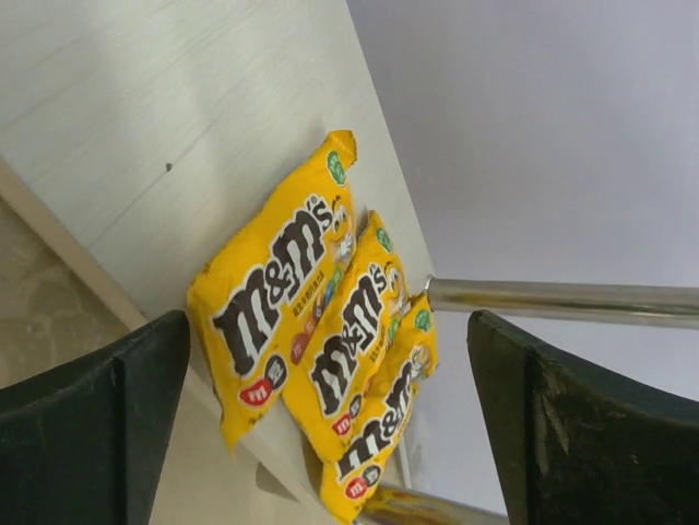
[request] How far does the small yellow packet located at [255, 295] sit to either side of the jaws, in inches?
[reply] left by 0.9 in
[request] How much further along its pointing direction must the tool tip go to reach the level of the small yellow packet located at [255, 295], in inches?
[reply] 0.3 in
